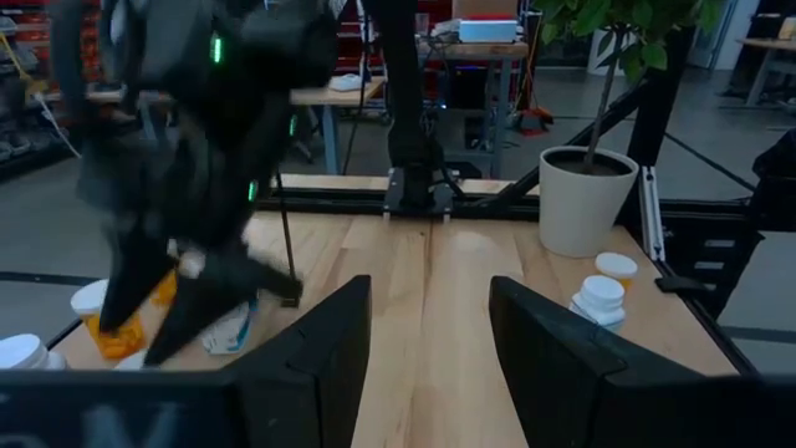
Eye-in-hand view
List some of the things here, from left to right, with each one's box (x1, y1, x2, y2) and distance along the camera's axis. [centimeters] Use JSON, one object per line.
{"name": "white pill bottle", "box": [0, 334, 68, 371], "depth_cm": 28.5}
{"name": "wooden workbench", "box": [55, 175, 735, 448], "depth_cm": 42.2}
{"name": "wooden workbench", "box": [418, 41, 529, 60], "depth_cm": 224.2}
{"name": "green potted plant", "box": [534, 0, 724, 258], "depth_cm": 54.8}
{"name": "white plant pot", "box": [540, 147, 639, 258], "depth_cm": 57.1}
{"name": "white pill bottle", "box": [570, 275, 626, 332], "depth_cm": 40.4}
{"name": "orange pill bottle", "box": [595, 253, 638, 292], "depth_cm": 47.3}
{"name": "wooden workbench", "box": [738, 39, 796, 107], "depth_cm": 468.8}

